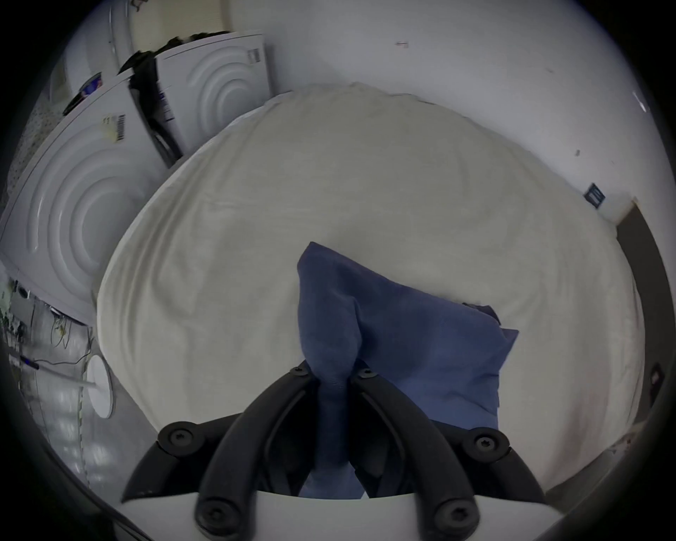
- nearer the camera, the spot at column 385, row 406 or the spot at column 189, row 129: The spot at column 385, row 406.
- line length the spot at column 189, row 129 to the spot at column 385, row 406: 105.9 cm.
